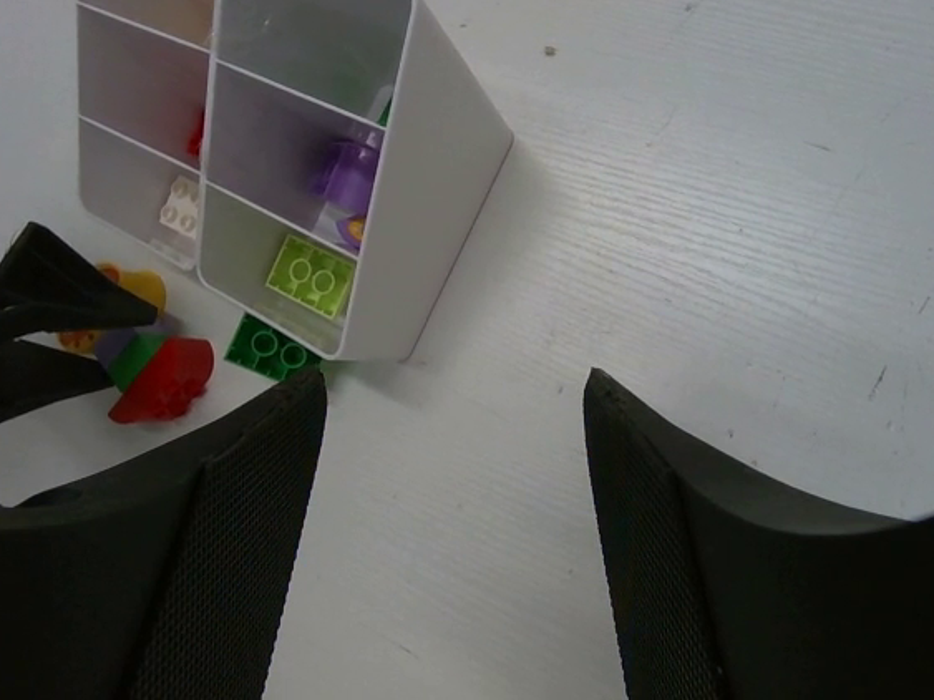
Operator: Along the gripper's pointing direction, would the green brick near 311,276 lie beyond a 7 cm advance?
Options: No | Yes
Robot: Yes
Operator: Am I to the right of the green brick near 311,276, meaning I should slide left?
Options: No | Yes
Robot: Yes
